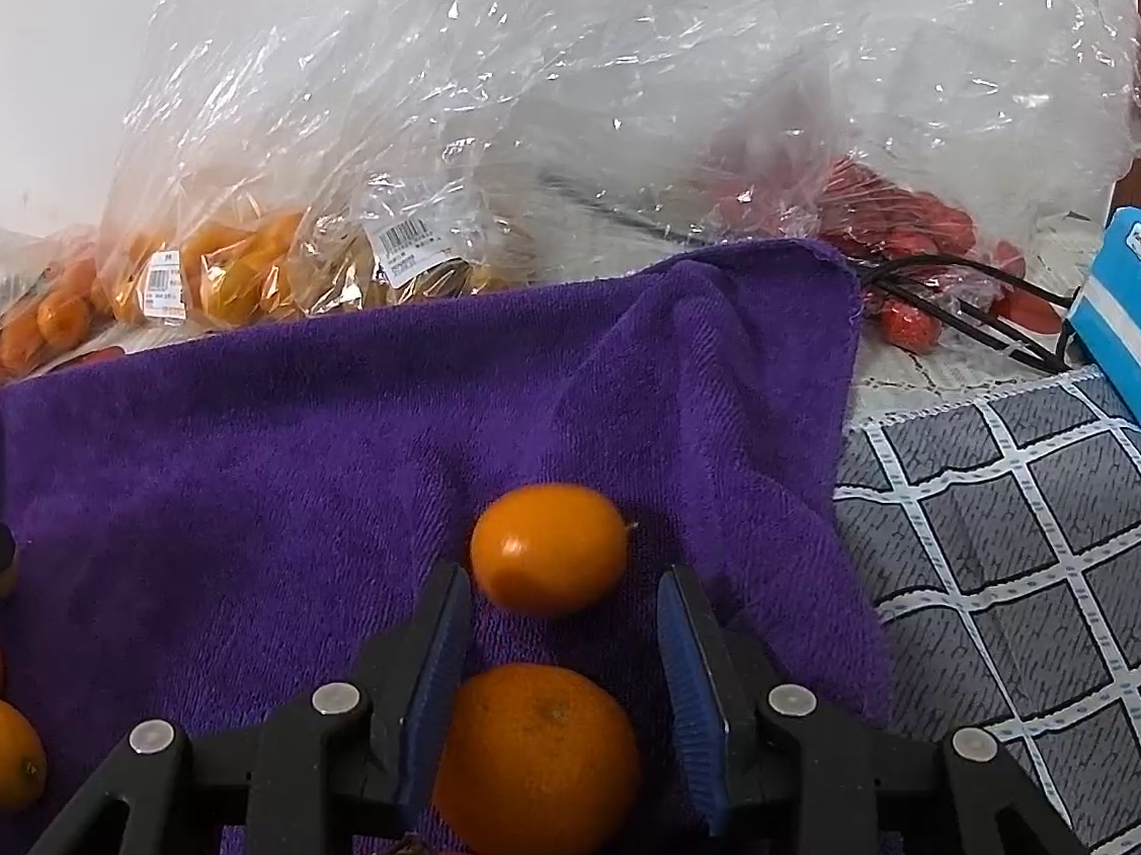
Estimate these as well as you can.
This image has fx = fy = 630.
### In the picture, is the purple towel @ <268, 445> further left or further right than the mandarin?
left

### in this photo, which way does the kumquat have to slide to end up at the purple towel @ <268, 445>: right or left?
left

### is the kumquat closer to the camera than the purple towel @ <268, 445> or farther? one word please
closer

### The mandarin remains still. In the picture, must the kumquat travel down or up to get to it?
down

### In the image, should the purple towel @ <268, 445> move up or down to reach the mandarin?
down

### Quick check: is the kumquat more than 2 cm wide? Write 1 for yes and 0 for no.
1

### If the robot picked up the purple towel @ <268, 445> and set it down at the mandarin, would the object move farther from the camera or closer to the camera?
closer

